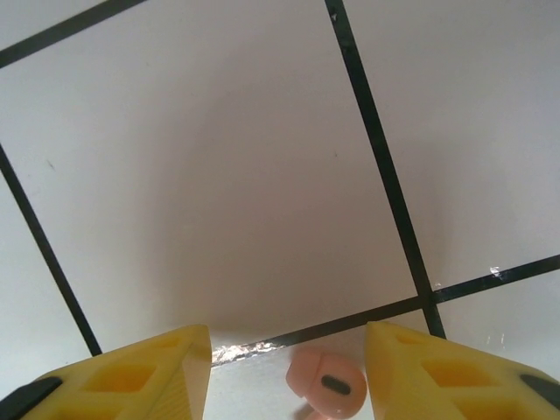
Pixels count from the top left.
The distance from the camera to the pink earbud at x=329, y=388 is 10 cm.
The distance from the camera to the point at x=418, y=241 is 9 cm.
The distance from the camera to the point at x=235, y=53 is 9 cm.
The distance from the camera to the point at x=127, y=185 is 10 cm.
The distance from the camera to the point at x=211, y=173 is 9 cm.
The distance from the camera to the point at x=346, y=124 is 9 cm.
